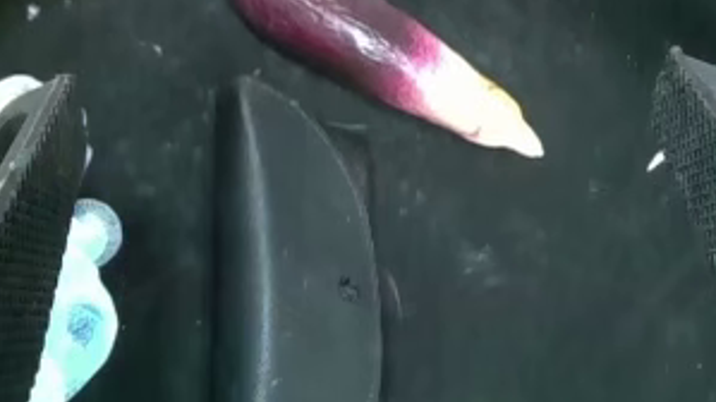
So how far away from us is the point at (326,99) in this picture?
0.362 metres
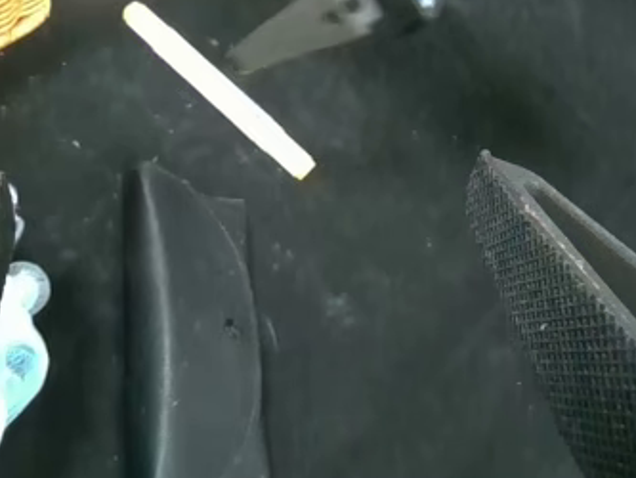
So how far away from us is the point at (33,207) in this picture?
0.306 metres
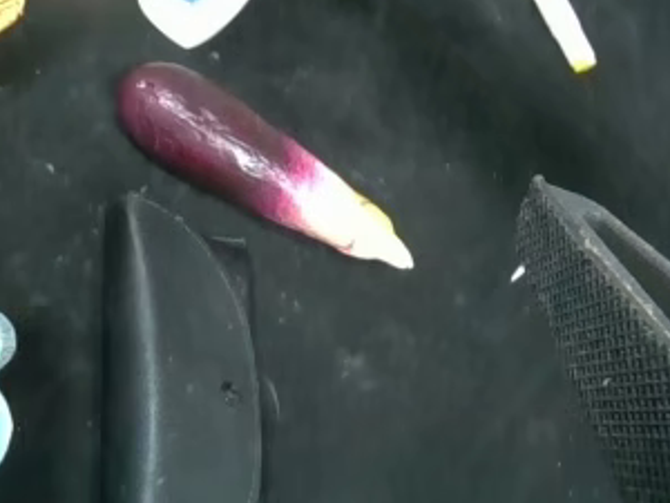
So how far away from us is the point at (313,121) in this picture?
0.407 metres
